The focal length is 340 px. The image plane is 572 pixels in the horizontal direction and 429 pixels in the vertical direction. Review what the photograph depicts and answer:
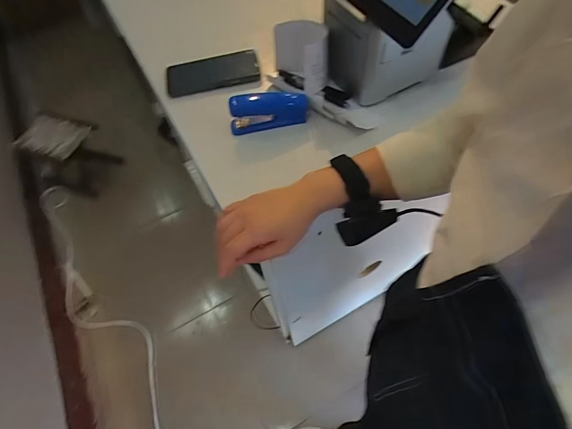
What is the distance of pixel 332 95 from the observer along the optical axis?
0.566m

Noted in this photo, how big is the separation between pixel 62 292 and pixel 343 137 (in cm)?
129.7

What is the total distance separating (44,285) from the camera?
1.282 m

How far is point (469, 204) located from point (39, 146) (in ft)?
5.547

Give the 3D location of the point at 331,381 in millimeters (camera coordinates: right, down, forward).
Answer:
(162, 589, 1217)

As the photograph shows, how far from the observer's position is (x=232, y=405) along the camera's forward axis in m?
1.358

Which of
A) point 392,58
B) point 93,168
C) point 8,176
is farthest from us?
point 93,168

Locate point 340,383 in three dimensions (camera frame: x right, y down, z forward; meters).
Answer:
(0.187, 0.580, 1.187)

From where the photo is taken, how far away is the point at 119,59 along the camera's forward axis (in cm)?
140.7

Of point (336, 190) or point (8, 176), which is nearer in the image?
point (336, 190)

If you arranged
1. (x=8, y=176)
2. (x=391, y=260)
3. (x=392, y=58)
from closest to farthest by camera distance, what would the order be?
(x=392, y=58) → (x=391, y=260) → (x=8, y=176)

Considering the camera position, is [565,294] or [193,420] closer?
[565,294]

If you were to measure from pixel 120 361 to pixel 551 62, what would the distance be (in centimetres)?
156.8

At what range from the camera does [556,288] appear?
18.3 cm

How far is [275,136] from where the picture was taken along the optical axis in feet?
1.778

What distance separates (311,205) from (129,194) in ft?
5.232

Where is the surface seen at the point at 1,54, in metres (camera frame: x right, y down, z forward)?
(-1.260, -0.710, 1.530)

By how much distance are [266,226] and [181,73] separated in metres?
0.375

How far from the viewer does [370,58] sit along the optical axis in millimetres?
489

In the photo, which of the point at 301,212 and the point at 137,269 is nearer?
the point at 301,212

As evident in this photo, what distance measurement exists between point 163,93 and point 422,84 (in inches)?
17.06

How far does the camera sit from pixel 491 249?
22.0 centimetres

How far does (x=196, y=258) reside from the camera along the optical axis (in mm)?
1449
